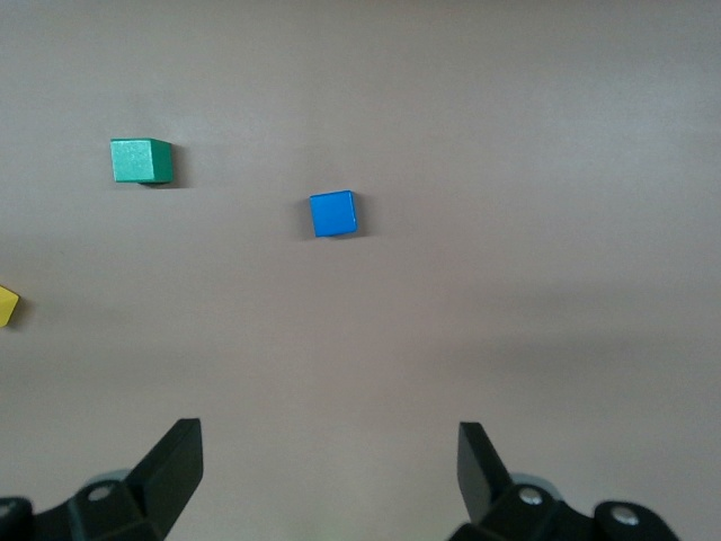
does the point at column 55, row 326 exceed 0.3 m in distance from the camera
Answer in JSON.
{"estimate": true}

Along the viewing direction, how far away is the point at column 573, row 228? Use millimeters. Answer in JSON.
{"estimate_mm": 561}

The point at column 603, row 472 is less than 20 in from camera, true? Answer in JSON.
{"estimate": false}

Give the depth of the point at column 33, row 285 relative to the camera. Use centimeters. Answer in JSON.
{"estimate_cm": 58.5}

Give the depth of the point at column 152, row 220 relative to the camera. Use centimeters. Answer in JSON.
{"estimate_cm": 56.9}

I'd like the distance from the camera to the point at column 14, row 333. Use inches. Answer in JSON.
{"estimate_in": 23.5}

